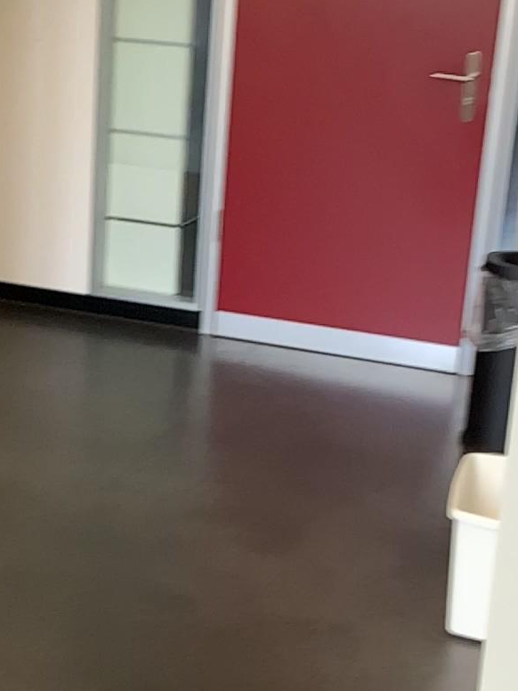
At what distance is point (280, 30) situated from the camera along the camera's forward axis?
4.99 metres

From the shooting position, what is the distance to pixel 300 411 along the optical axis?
465cm

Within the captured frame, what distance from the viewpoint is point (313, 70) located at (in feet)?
16.4

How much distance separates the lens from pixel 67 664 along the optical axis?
10.1 feet

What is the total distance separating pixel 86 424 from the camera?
437 cm

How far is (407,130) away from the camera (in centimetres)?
500

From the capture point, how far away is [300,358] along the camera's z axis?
5.01m

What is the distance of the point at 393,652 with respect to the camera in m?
3.26

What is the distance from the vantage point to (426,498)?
4.08m
